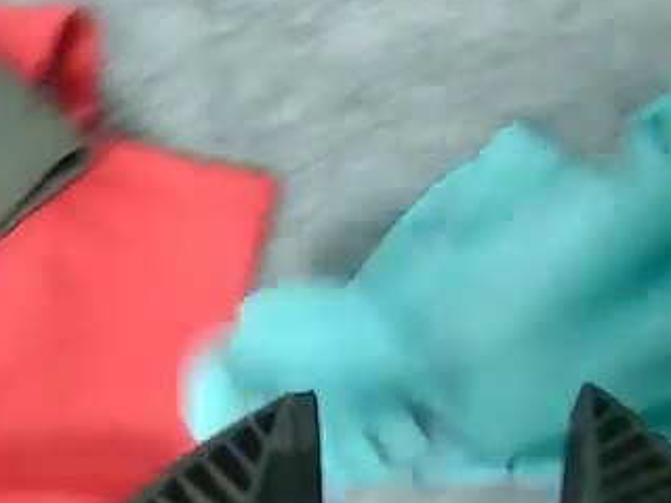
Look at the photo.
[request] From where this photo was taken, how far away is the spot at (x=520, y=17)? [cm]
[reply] 24.5 cm.
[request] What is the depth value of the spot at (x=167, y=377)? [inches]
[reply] 9.6 in.
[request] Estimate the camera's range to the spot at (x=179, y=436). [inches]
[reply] 9.5 in.
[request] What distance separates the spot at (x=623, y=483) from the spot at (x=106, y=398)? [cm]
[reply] 16.3 cm.
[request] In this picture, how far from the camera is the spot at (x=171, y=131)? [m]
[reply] 0.261 m.
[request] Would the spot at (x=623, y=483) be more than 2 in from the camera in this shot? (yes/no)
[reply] Yes.
